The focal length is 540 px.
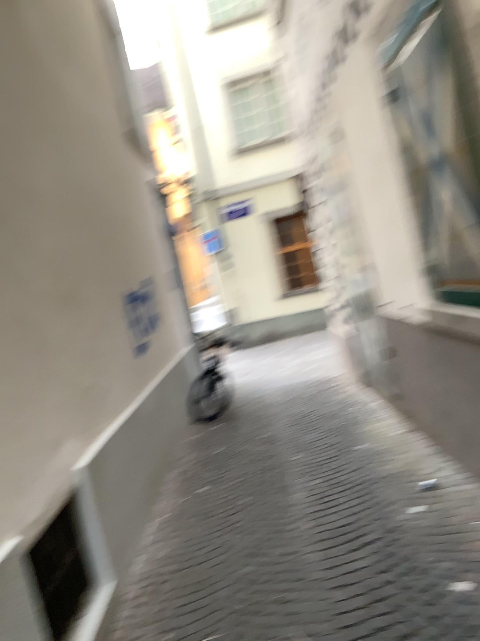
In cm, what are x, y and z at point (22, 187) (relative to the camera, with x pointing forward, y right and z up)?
(274, -111, 67)

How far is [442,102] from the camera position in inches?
101

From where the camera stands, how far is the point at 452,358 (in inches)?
128

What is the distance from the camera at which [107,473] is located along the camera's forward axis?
287 centimetres

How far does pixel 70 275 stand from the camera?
124 inches

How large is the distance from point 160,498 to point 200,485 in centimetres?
33

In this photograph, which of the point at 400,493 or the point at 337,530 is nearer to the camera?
the point at 337,530

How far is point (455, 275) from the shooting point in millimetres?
2879

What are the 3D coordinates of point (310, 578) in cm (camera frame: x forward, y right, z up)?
(264, 34, -127)

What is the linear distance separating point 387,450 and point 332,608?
1845mm

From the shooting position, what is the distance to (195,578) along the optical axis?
2811mm

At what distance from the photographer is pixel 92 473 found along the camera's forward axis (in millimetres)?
2680

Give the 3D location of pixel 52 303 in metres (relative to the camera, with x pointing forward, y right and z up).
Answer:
(2.76, -0.97, 0.08)

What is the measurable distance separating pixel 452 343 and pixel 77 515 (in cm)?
230

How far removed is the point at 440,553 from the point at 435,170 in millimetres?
1909

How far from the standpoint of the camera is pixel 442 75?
250 centimetres

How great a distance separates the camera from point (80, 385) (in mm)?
2908

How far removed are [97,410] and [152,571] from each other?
93 centimetres

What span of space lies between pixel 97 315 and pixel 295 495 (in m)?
1.81
